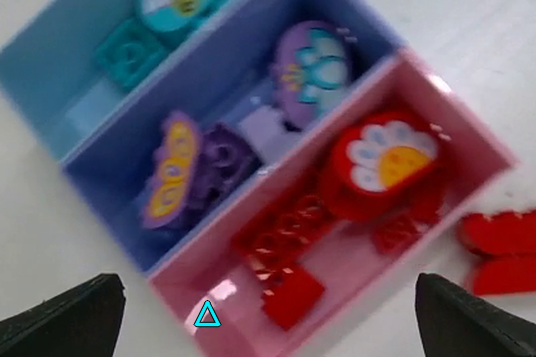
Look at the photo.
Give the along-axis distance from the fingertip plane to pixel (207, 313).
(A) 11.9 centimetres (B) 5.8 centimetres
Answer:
B
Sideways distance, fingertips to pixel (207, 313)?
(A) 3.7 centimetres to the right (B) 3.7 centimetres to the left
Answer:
B
